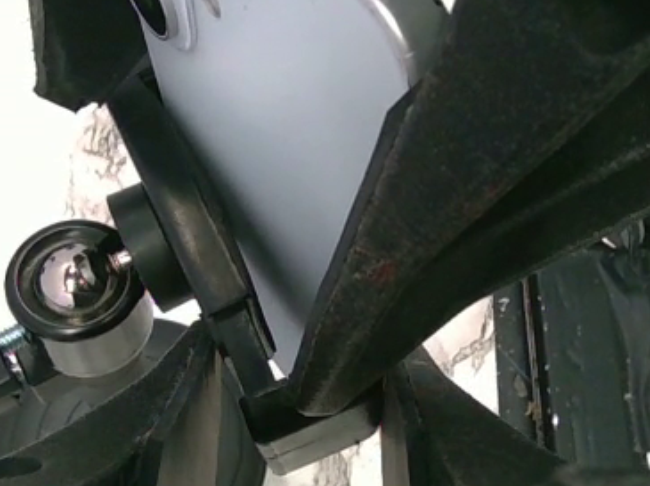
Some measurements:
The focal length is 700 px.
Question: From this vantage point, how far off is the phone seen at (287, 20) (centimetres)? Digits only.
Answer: 8.3

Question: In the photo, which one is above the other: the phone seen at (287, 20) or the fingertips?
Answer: the phone seen at (287, 20)

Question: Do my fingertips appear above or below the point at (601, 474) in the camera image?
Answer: above

